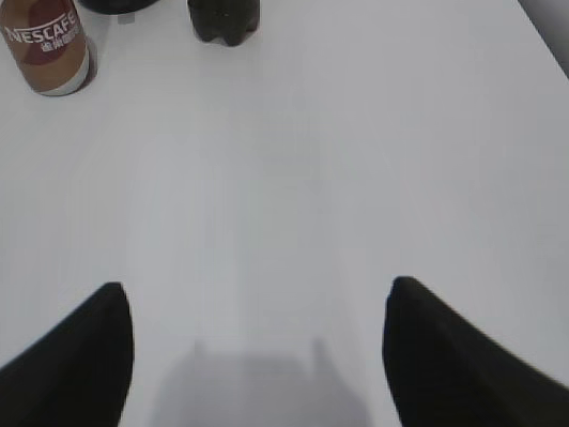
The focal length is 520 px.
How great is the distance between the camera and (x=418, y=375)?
0.10m

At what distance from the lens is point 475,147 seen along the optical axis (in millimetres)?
399

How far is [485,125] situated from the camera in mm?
412

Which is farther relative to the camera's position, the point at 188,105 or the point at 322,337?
the point at 188,105

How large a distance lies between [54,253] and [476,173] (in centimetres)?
29.5

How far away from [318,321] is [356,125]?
0.17 m

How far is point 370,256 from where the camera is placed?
33.9 centimetres

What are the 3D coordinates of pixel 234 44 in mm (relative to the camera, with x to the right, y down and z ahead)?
(-44, -148, 460)

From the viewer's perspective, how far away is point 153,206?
1.173 ft

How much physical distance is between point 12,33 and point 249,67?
18.1cm

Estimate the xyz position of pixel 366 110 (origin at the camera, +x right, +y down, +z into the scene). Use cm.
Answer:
(6.5, -8.1, 41.8)

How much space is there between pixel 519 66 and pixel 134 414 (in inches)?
15.75

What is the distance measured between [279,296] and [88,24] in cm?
32.6

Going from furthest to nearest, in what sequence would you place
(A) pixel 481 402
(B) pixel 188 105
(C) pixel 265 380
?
(B) pixel 188 105 > (C) pixel 265 380 > (A) pixel 481 402

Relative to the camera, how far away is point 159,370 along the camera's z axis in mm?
292

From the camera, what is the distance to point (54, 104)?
1.362 feet

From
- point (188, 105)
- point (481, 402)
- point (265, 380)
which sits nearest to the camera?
point (481, 402)

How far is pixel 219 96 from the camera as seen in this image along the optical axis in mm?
423

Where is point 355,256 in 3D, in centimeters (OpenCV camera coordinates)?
(4.6, 2.7, 33.8)

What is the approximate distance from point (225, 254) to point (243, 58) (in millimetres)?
198

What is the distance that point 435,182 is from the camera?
377 millimetres

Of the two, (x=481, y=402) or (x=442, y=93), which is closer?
(x=481, y=402)
